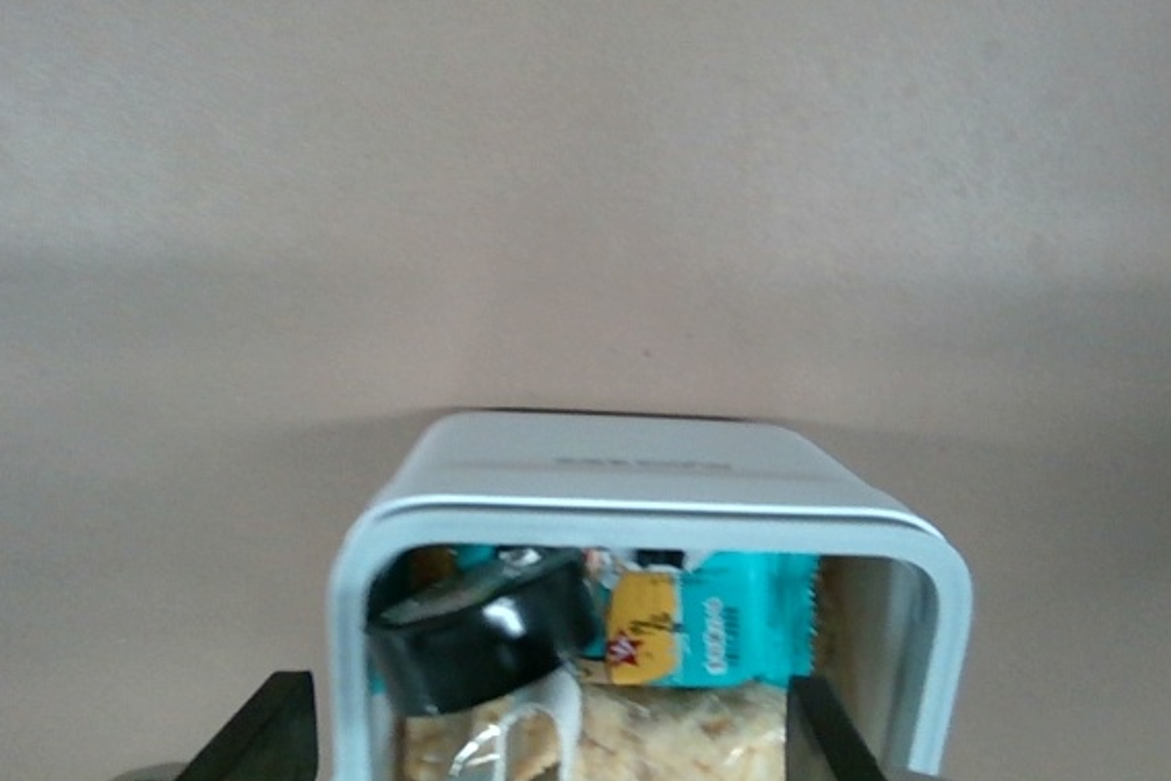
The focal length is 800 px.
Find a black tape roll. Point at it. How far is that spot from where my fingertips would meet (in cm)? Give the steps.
Where the fingertips would meet: at (551, 726), depth ≈ 16.4 cm
Black tape roll: at (455, 643), depth ≈ 17.6 cm
Forward = object depth − fingertip depth = 17.6 − 16.4 = 1.2 cm
Right of the fingertips ≈ -2.2 cm
Down from the fingertips ≈ -1.4 cm
Straight-line distance = √(forward² + right² + down²) = √(1.2² + (-2.2)² + (-1.4)²) = 2.9 cm
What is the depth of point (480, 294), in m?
0.28
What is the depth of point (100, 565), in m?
0.30
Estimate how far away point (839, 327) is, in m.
0.29
